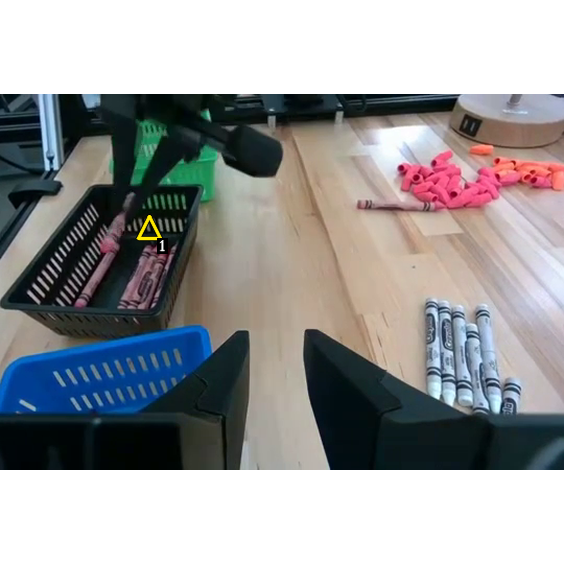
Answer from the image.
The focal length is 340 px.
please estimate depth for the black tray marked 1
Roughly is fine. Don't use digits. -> thirty-four centimetres
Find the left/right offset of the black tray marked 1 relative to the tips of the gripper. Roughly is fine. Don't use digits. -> eleven centimetres left
